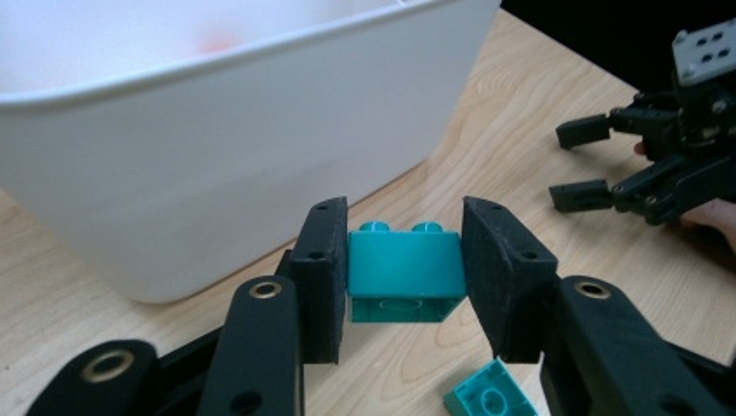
**i need the depth for the surface at column 509, row 340**
7.8 centimetres

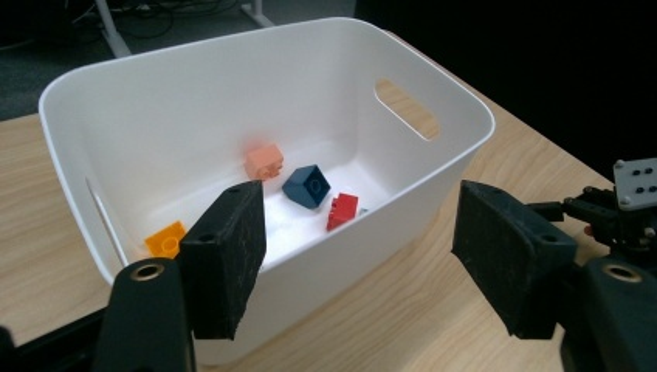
**i need the depth for the surface at column 299, row 93**
33.6 centimetres

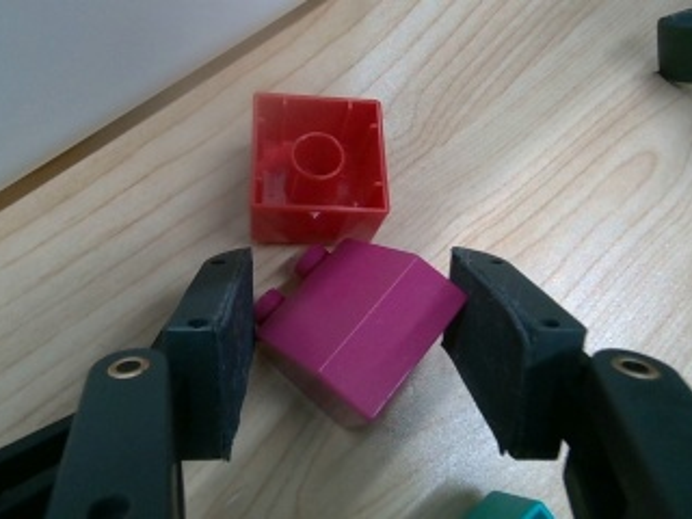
**i need the depth for the surface at column 342, row 381**
7.8 centimetres

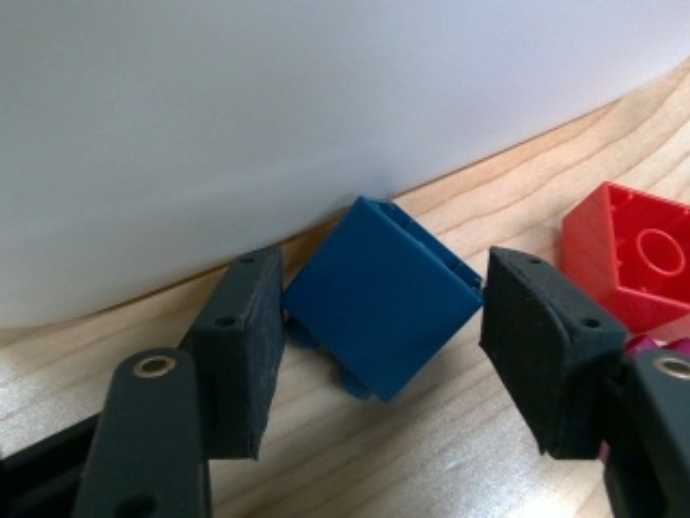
**i need the depth for the surface at column 337, row 65**
6.4 centimetres

